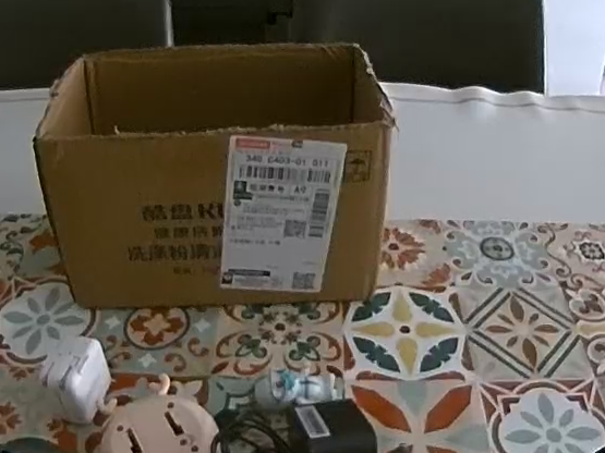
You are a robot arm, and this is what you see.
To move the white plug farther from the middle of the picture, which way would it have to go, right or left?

left

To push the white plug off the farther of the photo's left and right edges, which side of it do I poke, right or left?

left

